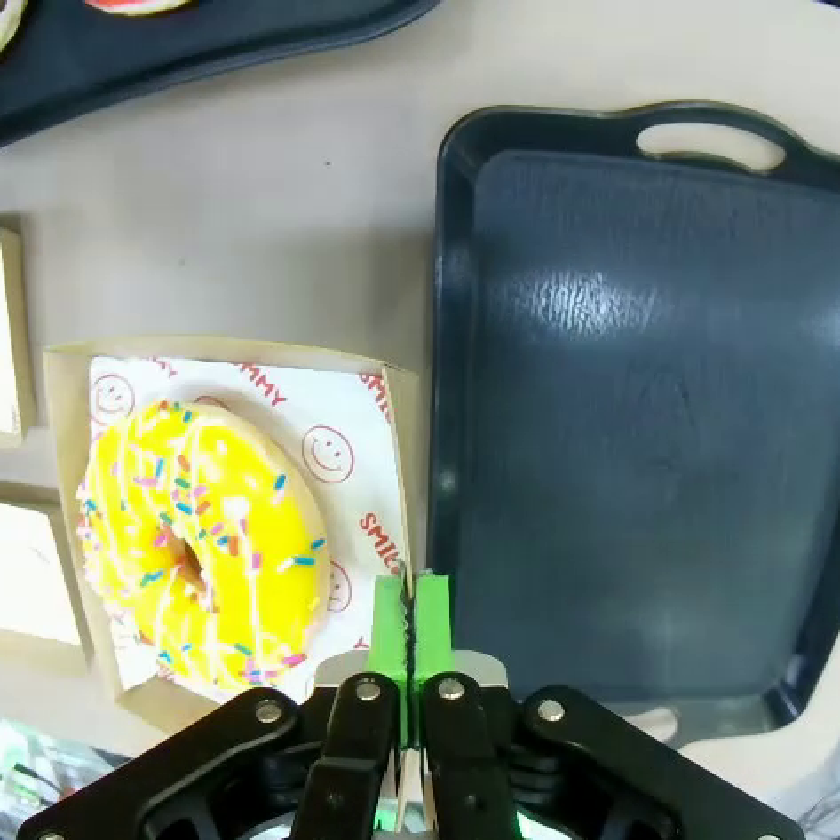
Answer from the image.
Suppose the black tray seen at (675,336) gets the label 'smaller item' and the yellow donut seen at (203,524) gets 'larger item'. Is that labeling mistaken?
yes
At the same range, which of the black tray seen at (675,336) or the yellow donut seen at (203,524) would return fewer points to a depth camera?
the yellow donut
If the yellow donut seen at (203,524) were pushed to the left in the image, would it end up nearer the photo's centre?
no
